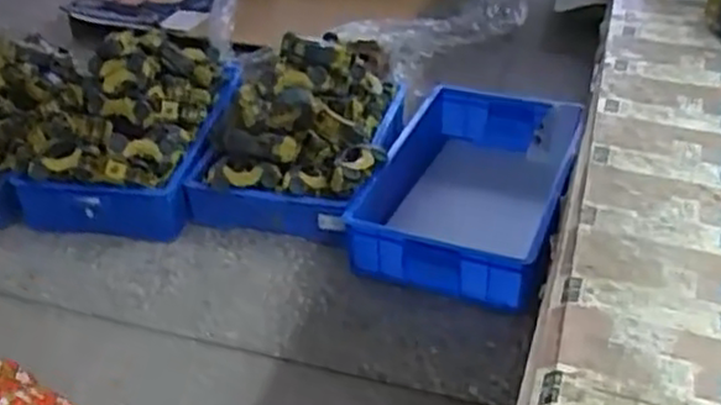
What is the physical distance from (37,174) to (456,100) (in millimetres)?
1056

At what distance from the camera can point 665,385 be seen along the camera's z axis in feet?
1.607

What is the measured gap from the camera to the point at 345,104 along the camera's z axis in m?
1.943

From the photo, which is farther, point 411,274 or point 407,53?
point 407,53

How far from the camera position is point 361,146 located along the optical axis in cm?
182.4

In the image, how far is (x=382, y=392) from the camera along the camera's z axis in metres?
1.411

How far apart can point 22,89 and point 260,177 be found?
0.745 meters

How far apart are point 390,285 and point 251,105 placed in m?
0.554

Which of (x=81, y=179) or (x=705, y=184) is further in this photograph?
(x=81, y=179)

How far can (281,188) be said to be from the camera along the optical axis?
1.748 meters

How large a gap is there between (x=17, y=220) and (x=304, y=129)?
729mm

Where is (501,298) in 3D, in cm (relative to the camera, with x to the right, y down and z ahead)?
(27.4, 18.8, 155.5)

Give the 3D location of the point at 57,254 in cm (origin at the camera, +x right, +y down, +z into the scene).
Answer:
(-69.4, 12.0, 176.0)

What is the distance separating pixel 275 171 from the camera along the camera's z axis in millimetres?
1782

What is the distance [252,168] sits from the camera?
1.801 m

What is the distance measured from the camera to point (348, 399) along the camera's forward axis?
137.3 cm

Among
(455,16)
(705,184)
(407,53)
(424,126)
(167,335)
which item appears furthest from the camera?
(455,16)

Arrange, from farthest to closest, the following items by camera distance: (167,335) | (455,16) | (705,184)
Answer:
(455,16)
(167,335)
(705,184)

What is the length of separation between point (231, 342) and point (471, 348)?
1.507 ft

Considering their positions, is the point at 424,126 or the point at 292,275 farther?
the point at 424,126

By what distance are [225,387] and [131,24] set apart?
1706 mm

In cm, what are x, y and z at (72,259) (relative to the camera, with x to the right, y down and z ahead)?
(-65.2, 13.0, 174.0)

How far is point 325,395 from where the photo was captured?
1.381 meters
